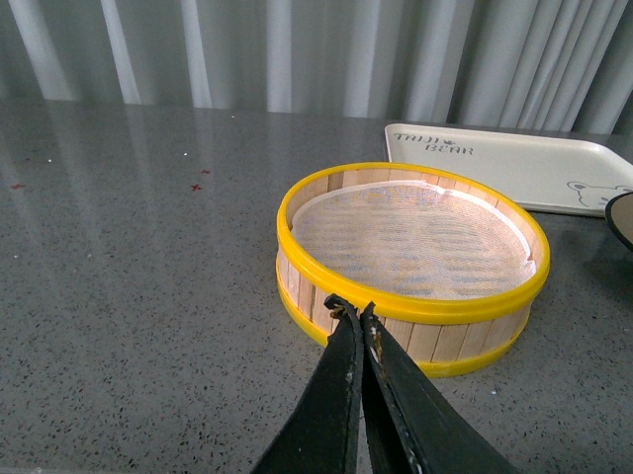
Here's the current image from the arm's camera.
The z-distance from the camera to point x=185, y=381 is 25.7 centimetres.
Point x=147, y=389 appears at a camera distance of 25.1 centimetres.
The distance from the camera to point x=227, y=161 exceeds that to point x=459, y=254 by 20.7 centimetres.
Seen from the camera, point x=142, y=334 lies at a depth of 28.8 centimetres.
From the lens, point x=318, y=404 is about 6.7 centimetres away.
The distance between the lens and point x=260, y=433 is 23.1 centimetres.
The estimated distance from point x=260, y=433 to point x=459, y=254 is 22.1 centimetres.
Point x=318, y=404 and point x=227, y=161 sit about 52.2 centimetres from each other.
